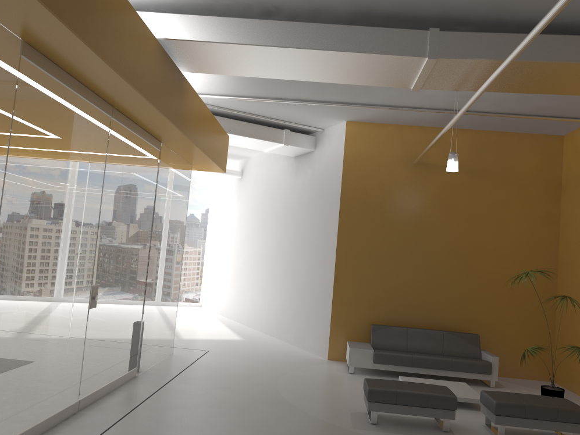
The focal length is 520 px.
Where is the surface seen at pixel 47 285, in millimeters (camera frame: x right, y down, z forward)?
(-2178, 614, 4637)

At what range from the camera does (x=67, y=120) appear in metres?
4.76

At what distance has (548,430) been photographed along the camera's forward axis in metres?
5.68

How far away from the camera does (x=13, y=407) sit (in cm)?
426

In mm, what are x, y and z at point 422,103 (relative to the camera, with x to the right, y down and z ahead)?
(2166, -1866, 8419)

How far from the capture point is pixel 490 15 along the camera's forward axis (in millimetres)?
5404

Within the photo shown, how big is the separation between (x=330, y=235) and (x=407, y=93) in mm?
3147

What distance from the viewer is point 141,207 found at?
681 centimetres

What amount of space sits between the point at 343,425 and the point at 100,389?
2808 mm

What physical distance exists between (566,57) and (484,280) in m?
5.02

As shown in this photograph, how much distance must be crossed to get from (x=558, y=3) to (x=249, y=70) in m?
3.55

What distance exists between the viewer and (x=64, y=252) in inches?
193

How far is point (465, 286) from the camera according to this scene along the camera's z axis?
9.45 m

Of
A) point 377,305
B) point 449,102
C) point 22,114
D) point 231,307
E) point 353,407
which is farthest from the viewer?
point 231,307

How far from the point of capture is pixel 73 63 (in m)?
4.40

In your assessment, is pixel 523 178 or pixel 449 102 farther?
pixel 523 178

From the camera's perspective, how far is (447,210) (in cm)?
959

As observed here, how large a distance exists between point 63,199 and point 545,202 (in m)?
8.28

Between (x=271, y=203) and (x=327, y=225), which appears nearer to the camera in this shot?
(x=327, y=225)

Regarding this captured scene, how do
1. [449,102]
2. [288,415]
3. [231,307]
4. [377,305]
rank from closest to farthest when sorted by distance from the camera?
1. [288,415]
2. [449,102]
3. [377,305]
4. [231,307]

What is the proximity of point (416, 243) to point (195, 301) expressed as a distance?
9.18m

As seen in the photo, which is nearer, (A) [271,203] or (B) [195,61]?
(B) [195,61]

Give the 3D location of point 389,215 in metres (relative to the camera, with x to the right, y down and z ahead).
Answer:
(1.86, -0.04, 9.65)
